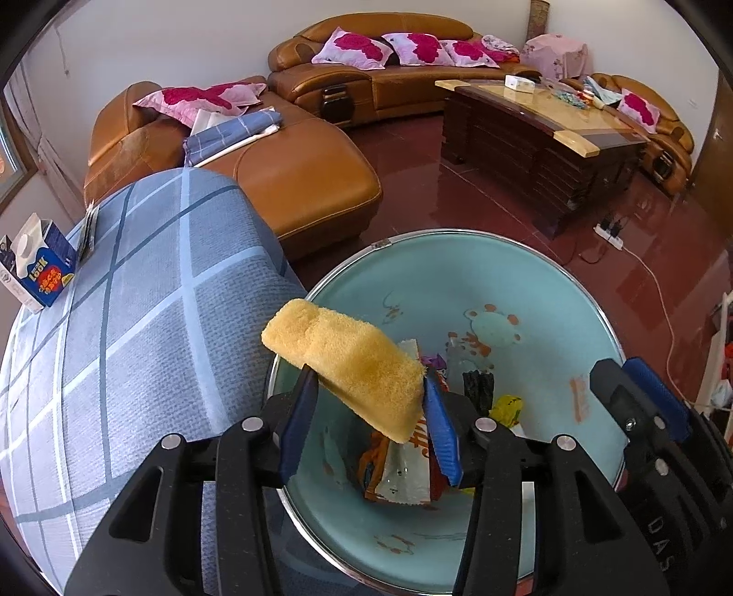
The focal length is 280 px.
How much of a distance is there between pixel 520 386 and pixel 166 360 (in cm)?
28.9

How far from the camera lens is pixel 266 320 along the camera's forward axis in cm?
15.2

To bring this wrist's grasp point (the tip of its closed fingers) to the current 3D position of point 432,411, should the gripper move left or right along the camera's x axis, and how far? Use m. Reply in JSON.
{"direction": "right", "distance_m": 0.024}

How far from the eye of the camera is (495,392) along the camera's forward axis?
263 mm

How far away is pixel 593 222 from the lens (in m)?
1.018

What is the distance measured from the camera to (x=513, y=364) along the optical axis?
0.244 m

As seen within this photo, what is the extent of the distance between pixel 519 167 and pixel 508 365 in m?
1.038

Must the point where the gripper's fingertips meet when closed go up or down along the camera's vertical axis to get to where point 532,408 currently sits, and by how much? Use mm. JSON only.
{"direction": "down", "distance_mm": 63}

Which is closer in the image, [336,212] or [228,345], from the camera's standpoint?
[228,345]

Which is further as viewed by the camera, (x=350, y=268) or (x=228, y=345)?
(x=350, y=268)

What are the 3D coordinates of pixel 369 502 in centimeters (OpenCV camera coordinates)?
(0.2, 15.6, 17.9)

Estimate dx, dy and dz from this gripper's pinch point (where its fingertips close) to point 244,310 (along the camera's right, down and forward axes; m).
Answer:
(-0.069, -0.030, 0.018)

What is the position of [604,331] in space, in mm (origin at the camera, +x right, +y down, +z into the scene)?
(156, 20, 136)

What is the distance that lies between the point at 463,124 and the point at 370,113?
2.328ft

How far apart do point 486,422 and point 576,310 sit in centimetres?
14.1

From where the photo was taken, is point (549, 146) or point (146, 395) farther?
point (549, 146)

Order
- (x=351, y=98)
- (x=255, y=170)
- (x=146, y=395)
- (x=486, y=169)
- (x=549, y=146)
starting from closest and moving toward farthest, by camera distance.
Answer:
(x=146, y=395), (x=255, y=170), (x=549, y=146), (x=486, y=169), (x=351, y=98)

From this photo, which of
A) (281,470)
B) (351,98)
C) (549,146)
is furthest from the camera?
(351,98)

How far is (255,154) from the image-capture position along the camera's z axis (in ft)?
2.407

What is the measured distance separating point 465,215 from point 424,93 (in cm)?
112.8

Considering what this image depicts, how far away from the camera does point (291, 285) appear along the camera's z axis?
179mm

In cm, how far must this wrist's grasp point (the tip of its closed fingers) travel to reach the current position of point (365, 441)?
12.9

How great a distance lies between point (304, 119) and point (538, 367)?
3.483 ft

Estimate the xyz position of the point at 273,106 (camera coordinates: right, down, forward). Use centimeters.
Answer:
(-47.8, -99.6, 113.4)

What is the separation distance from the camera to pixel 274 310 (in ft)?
0.517

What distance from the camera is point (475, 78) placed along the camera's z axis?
1.499 meters

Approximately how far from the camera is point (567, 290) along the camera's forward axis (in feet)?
0.529
